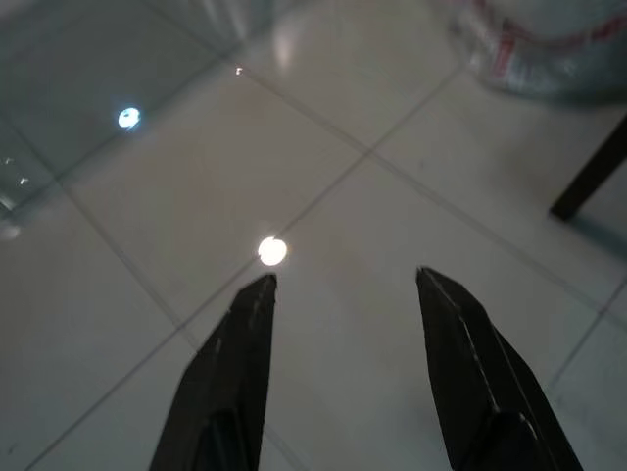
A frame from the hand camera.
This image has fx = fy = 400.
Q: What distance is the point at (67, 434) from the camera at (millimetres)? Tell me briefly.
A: About 732 millimeters.
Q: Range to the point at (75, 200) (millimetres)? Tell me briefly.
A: About 1013 millimeters from the camera.
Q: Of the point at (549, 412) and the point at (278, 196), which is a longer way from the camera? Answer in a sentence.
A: The point at (278, 196) is deeper.
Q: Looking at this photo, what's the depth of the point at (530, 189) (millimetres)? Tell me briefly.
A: Roughly 830 millimeters from the viewpoint.
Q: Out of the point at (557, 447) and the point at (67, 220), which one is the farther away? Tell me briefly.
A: The point at (67, 220), I'd say.
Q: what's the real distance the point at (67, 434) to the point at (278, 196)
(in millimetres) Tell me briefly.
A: Somewhere around 612 millimeters.
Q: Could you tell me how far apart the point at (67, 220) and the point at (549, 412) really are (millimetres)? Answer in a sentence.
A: My estimate is 1135 millimeters.
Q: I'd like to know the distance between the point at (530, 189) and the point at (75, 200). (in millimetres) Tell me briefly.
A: Best guess: 1079 millimeters.
